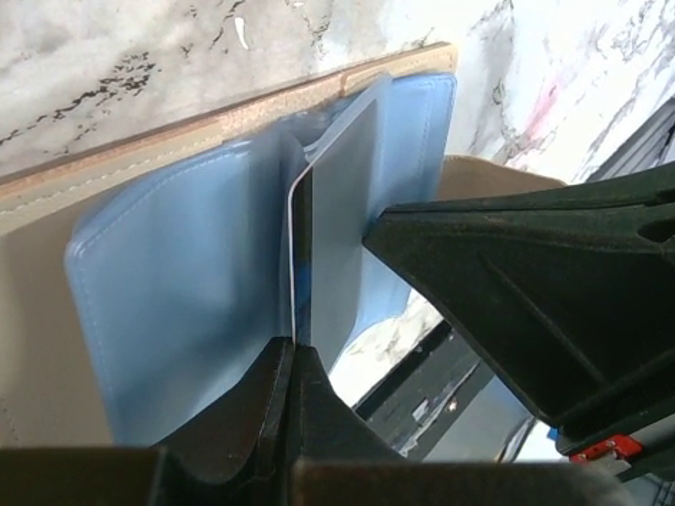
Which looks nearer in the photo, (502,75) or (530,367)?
(530,367)

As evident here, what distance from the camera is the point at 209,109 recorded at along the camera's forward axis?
0.117 meters

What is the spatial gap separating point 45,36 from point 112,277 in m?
0.040

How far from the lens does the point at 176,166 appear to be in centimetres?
11.0

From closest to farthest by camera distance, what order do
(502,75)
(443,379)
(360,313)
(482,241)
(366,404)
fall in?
(482,241) < (360,313) < (502,75) < (366,404) < (443,379)

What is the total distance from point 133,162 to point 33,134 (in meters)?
0.020

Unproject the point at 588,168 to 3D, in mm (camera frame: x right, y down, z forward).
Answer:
(189, -63, 435)

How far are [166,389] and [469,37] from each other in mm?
151

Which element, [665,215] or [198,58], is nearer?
[198,58]

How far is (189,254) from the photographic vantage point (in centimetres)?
11.7

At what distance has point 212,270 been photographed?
124 mm

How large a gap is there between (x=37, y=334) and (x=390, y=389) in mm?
227

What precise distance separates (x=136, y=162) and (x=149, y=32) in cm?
2.3

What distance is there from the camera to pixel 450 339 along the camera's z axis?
1.124ft

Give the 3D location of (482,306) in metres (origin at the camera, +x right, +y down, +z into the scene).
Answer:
(0.043, 0.016, 0.168)

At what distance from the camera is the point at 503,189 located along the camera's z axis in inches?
7.98

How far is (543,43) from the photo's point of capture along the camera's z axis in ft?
0.830

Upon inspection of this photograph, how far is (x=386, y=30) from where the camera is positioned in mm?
156

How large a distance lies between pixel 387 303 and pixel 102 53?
0.463 ft

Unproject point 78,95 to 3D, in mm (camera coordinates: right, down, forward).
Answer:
(-43, -26, 93)

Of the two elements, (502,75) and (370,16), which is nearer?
(370,16)

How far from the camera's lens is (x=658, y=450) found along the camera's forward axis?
14.5 centimetres

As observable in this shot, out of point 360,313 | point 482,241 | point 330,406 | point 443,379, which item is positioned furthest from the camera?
point 443,379
